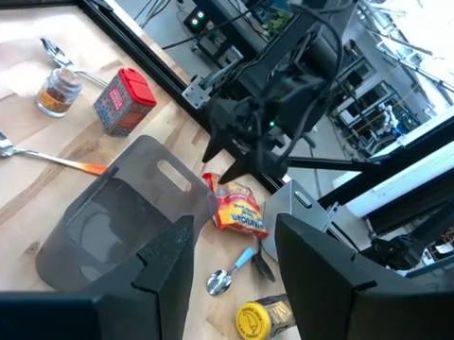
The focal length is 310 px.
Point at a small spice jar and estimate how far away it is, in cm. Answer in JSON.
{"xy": [60, 91], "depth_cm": 38.4}
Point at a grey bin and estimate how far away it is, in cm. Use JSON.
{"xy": [131, 204], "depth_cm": 41.4}
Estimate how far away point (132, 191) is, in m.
0.43
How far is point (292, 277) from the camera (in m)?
0.09
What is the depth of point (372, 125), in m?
4.84
